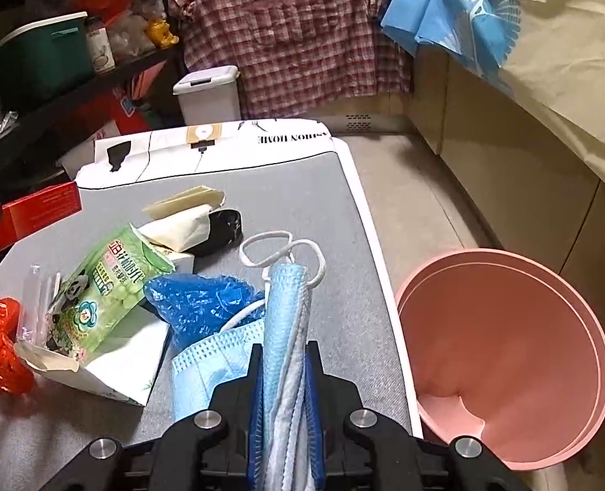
How much distance separates the camera from the spot at pixel (160, 67) (centimetres)?
=> 93.2
Compute the norm of the vector from the spot at pixel (502, 64) to the spot at pixel (306, 197). Measure in centimetres.
=> 38.8
Tell me the distance from the viewpoint to the spot at pixel (293, 45). Measure in centimetres.
=> 104.9
Length of the straight line joining the spot at pixel (293, 45) and the spot at pixel (160, 67) (centimetres)?
=> 45.3
